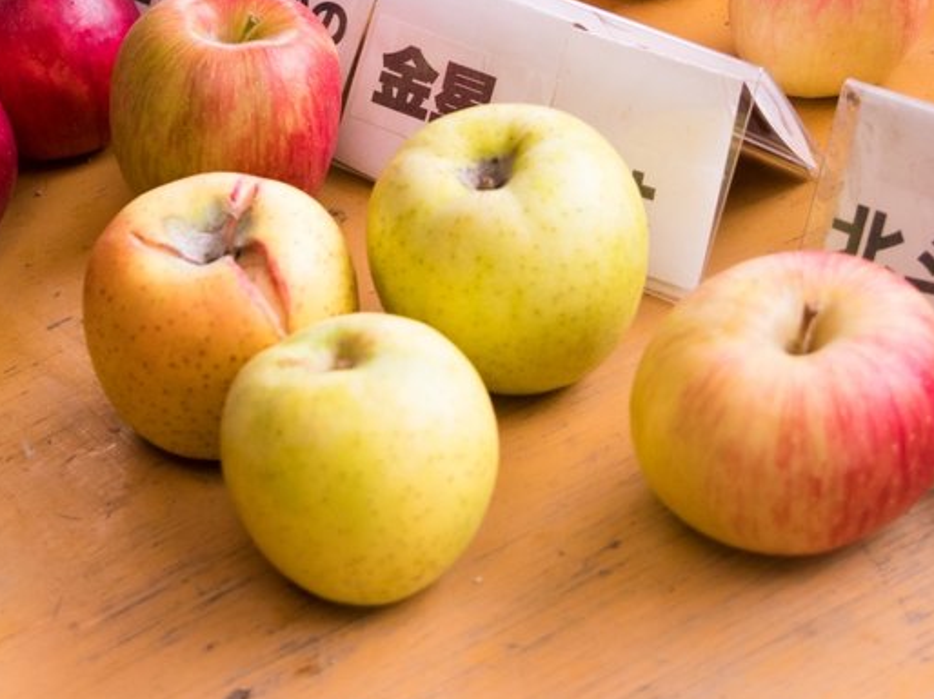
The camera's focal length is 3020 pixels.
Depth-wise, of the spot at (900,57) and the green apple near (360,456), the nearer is the green apple near (360,456).
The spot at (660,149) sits 39.4 inches from the camera.
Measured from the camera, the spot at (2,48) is 42.3 inches away.
